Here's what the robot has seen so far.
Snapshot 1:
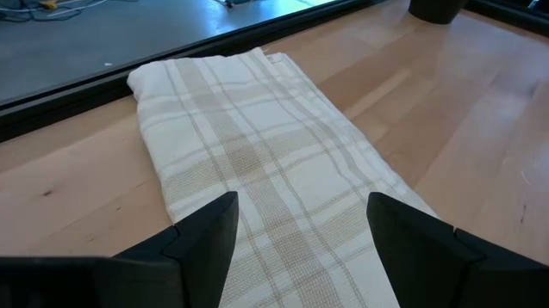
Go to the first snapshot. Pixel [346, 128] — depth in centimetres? Roughly 24.0 cm
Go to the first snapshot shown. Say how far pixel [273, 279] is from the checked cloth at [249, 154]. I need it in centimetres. Roughly 9.9 cm
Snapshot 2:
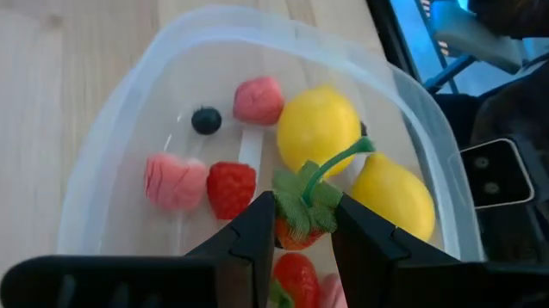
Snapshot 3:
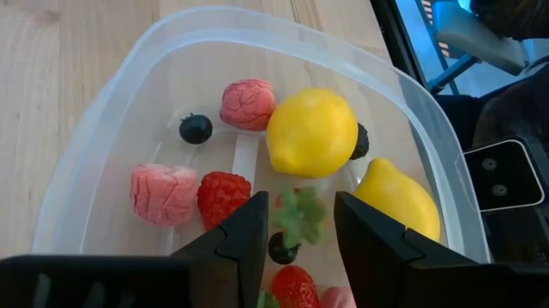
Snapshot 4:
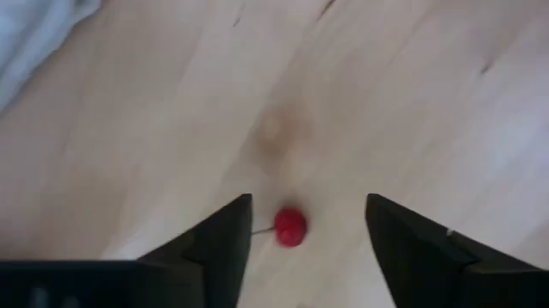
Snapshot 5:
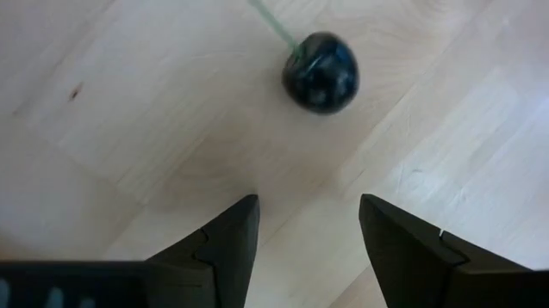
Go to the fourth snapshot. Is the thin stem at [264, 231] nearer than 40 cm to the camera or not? Yep
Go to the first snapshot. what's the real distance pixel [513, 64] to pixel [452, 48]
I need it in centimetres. Roughly 9.0 cm
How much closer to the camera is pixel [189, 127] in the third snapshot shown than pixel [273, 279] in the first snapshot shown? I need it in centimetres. 2.2 cm
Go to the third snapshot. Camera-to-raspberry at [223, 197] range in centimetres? Roughly 12.2 cm
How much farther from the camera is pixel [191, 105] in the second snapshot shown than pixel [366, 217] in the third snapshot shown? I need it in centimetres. 8.6 cm
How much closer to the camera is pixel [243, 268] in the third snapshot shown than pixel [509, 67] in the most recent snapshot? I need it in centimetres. 8.8 cm
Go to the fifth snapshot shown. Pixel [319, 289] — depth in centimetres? Roughly 15.3 cm
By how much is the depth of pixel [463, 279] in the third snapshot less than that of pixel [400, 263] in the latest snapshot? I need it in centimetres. 2.7 cm
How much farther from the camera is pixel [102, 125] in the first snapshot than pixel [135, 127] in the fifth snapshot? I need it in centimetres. 13.5 cm
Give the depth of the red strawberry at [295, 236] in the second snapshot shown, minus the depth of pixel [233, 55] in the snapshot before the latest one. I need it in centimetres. -8.3 cm
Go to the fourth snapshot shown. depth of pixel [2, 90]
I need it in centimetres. Roughly 15.7 cm
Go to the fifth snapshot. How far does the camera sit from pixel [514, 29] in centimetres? Roughly 14.9 cm
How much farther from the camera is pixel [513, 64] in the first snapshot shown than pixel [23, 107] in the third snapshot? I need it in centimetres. 27.0 cm
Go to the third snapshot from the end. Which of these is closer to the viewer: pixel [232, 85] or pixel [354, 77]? Pixel [232, 85]
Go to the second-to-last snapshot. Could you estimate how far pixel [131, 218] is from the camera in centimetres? Roughly 20.1 cm
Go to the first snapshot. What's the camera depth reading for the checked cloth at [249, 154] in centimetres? Roughly 22.6 cm
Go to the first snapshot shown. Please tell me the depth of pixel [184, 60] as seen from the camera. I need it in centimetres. Roughly 27.7 cm
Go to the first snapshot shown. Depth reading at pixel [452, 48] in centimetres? Roughly 43.6 cm
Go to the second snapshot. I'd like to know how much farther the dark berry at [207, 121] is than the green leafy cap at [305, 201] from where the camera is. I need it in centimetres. Roughly 5.0 cm
